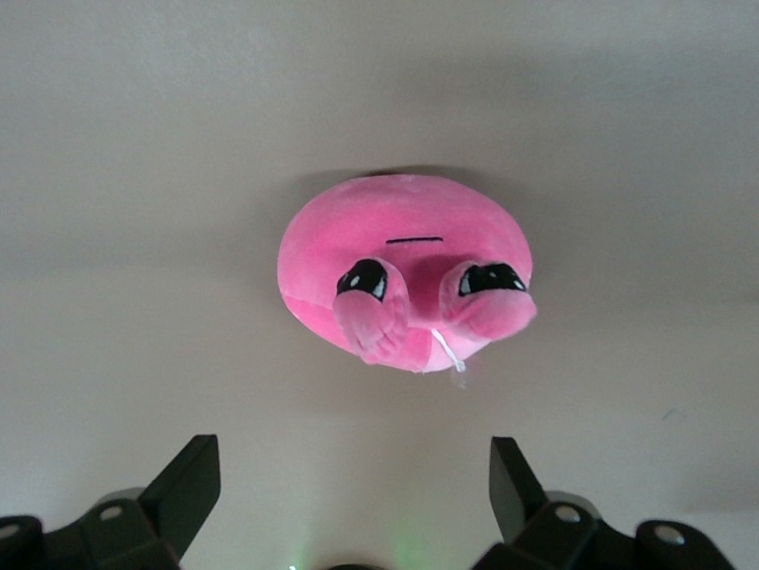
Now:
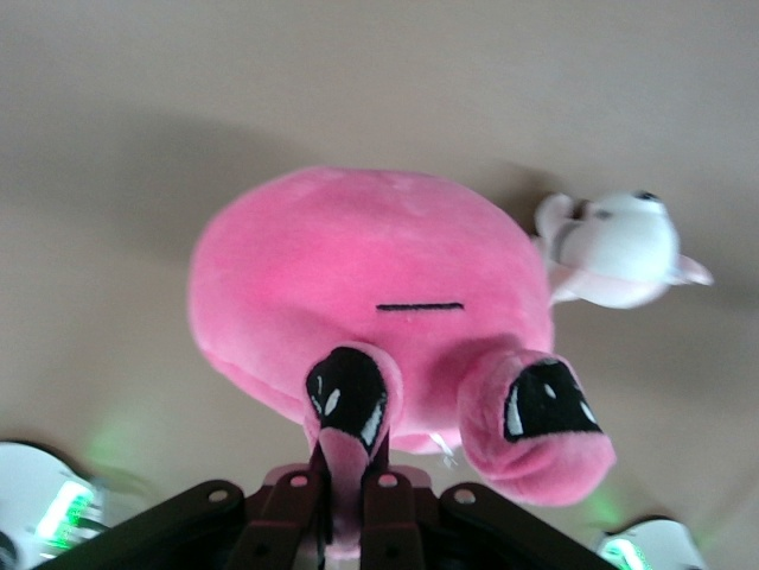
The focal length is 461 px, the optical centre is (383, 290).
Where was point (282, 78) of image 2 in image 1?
[615, 165]
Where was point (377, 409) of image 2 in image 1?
moved
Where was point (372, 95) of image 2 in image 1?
[722, 152]
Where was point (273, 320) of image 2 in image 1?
moved
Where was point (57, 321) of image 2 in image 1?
[378, 458]
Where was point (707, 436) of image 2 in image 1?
out of view
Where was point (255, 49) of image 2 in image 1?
[584, 142]
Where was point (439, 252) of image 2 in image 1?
moved
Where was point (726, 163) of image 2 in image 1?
out of view
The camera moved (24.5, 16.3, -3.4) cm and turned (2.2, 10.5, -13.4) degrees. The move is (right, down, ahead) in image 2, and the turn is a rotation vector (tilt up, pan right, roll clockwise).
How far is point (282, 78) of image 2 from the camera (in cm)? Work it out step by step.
Match in image 1: (615, 165)
Lens distortion: small
With the camera's turn undone = (615, 165) rotated by (-2.2, -10.5, 13.4) degrees = (535, 235)
Parallax in x = 535 − 282 = 253 px
Pixels from centre = 535 − 383 = 152 px
Depth = (focal length × move right − pixels from centre × move ahead) ÷ parallax = (461 × 24.5 − 152 × (-3.4)) ÷ 253 = (11294.5 − (-516.8)) ÷ 253 = 11811.3 ÷ 253 = 46.7 cm
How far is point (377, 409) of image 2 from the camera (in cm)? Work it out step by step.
Match in image 1: it moved, so can't triangulate
Depth ≈ 14.1 cm
